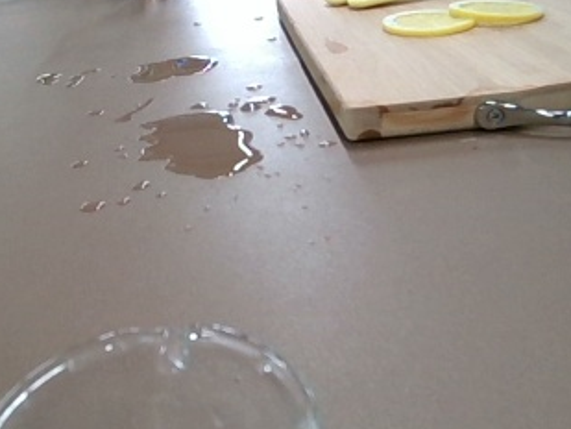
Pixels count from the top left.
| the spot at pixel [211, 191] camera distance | 311 mm |
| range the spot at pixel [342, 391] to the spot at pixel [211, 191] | 139 mm |
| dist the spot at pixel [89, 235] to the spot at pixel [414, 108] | 160 mm |
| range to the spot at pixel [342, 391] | 192 mm |
